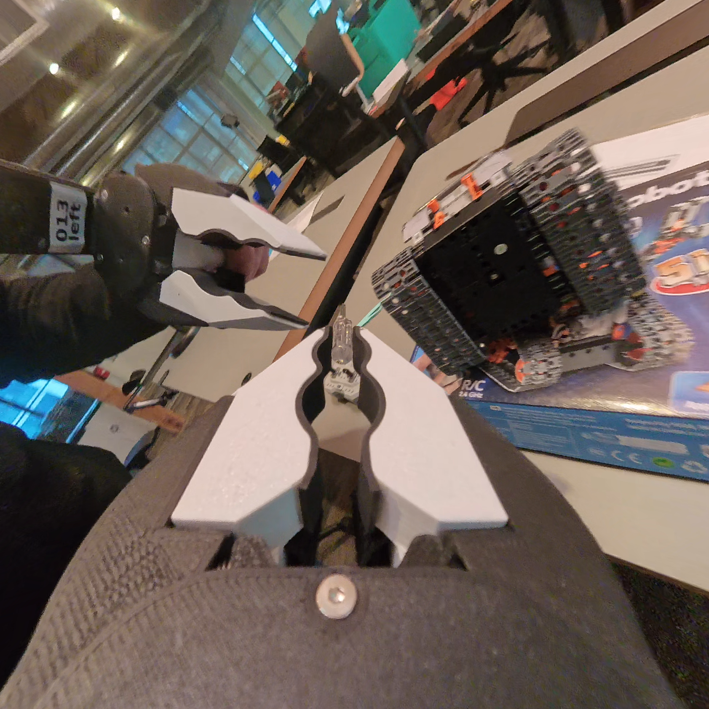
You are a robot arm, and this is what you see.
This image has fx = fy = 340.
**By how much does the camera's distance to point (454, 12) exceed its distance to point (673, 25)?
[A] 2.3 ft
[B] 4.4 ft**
B

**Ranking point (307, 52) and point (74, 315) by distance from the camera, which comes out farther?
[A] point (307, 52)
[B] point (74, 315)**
A

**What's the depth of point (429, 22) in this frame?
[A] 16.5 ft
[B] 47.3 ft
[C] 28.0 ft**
A

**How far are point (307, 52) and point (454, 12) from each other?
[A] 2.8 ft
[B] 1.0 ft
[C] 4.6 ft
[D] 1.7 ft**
A

